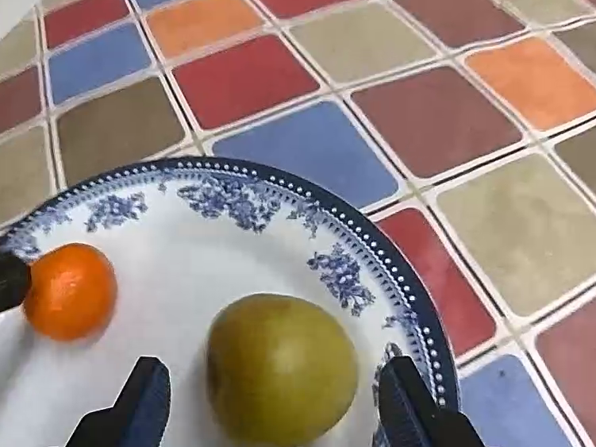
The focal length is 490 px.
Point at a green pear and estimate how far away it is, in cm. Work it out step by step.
Position in the image: (282, 361)
Edges: (208, 371), (357, 371)
Apparent span = 357 - 208 = 149 px
Actual span: about 4.2 cm
Depth = focal length * actual span / apparent span = 490 * 4.2 / 149 = 13.8 cm
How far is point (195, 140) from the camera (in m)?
0.241
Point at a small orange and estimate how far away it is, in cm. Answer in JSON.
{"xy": [70, 300], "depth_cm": 16.4}
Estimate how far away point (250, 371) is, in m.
0.126
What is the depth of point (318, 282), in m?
0.183
